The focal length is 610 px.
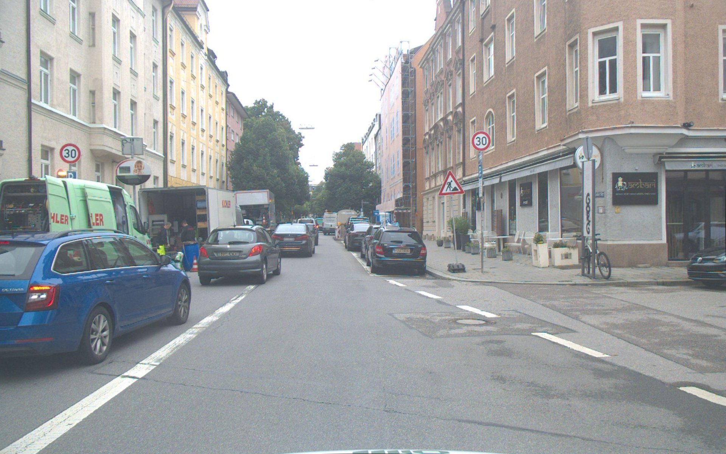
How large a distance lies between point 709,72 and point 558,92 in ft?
16.0

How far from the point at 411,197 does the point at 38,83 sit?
34.8 m

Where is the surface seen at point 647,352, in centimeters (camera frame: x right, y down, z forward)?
(335, 148, 735)

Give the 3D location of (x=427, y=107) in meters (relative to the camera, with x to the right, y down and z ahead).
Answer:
(4.65, -8.76, 48.46)

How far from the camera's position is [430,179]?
47.7m

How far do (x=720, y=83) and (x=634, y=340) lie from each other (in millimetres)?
13360

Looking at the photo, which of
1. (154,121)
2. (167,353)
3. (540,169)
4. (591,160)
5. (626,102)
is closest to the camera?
(167,353)

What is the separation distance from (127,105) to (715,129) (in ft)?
90.0

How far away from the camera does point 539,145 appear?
2365cm

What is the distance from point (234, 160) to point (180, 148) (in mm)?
17302

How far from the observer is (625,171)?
18.0 meters

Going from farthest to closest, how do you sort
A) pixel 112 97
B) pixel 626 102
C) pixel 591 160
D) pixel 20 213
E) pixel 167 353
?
pixel 112 97 → pixel 626 102 → pixel 591 160 → pixel 20 213 → pixel 167 353

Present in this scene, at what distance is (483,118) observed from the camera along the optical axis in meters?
32.0

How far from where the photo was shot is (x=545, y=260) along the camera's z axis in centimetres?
1879

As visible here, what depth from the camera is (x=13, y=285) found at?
5821 mm

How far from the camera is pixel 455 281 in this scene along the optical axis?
16647 millimetres

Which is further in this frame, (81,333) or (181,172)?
(181,172)

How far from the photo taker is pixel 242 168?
63.9 meters

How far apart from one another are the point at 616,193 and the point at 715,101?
3.96 m

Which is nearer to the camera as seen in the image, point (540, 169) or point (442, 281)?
point (442, 281)

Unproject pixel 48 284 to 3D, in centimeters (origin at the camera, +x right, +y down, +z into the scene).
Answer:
(-319, 58, 608)

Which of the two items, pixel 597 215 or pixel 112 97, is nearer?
pixel 597 215

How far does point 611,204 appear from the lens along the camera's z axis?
18004mm
